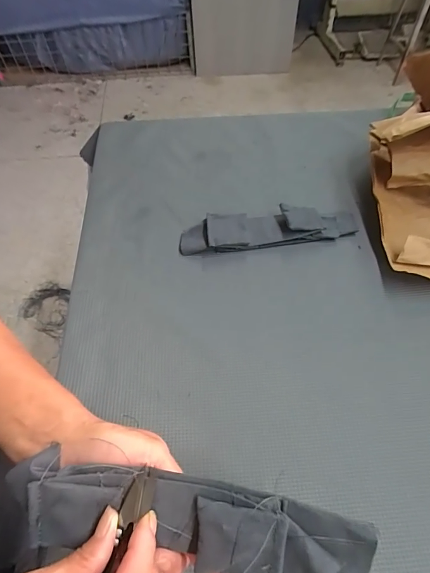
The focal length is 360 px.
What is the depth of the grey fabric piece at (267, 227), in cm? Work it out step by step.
Edges: (180, 238), (353, 216)
Real size ≈ 22.3 cm
Size in pixels = √((353 - 180)² + (238 - 216)²) = 174 px
Distance = focal length × real size / size in pixels = 360 × 22.3 / 174 = 46.1 cm
